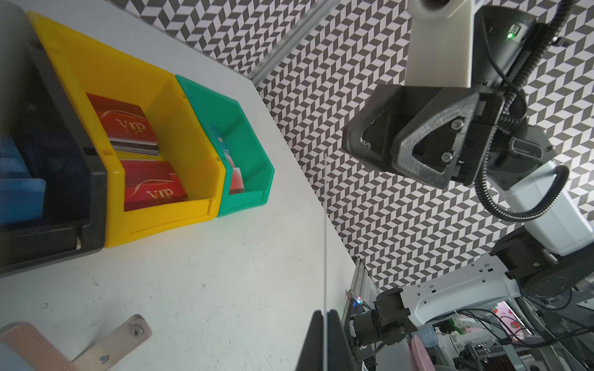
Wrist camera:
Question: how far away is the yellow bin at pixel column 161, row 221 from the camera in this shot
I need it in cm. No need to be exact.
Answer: 22 cm

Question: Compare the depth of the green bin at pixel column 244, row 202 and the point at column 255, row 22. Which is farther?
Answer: The point at column 255, row 22

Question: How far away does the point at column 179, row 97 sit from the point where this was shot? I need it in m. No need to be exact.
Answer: 0.27 m

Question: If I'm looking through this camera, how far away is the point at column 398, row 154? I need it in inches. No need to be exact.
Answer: 5 in

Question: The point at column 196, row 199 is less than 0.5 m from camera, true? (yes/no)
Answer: Yes

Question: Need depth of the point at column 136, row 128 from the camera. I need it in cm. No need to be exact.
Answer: 26 cm

